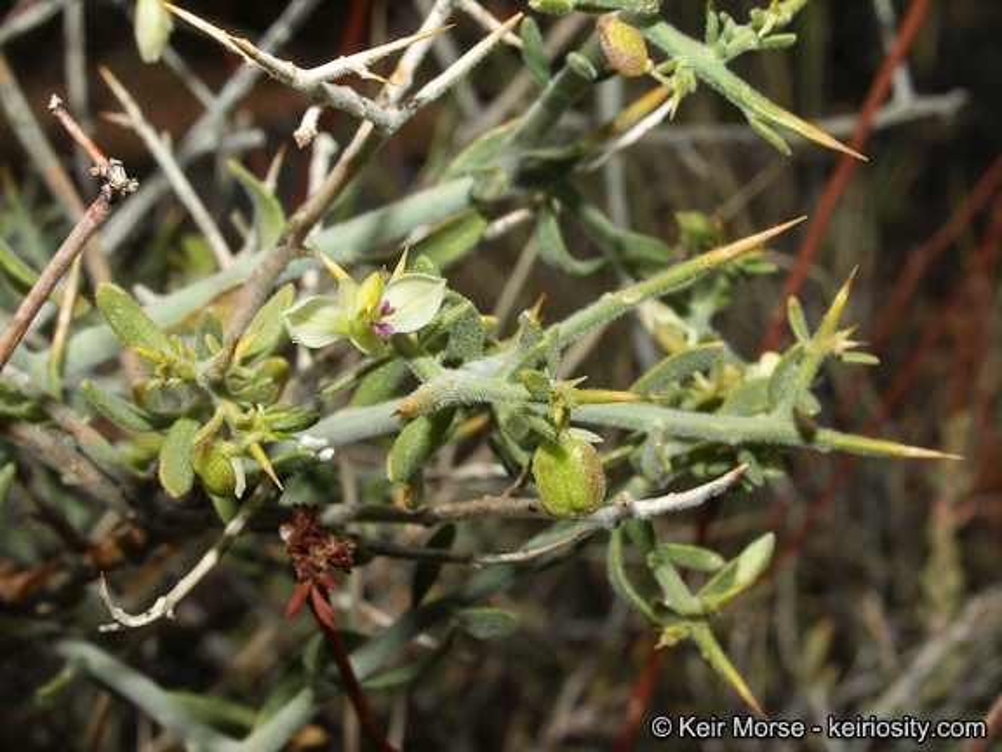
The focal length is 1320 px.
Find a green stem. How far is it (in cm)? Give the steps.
Pixel: (741, 429)
Opposite edges: (574, 411), (947, 456)
Size in the image = sqrt((947 - 574)**2 + (456 - 411)**2) = 376 px
Actual size ~ 2.2 cm
Depth = focal length * actual size / size in the image = 1320 * 2.2 / 376 = 7.7 cm
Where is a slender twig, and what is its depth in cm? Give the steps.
Pixel: (531, 509)
Opposite edges: (322, 519), (743, 474)
Size in the image = sqrt((743 - 322)**2 + (519 - 474)**2) = 423 px
Actual size ~ 2.5 cm
Depth = focal length * actual size / size in the image = 1320 * 2.5 / 423 = 7.8 cm
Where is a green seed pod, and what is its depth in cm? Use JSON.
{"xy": [569, 477], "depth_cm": 6.8}
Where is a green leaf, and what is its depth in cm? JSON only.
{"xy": [623, 578], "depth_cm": 8.0}
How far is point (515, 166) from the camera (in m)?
0.088
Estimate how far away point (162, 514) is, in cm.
8.4
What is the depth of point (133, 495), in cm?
8.2
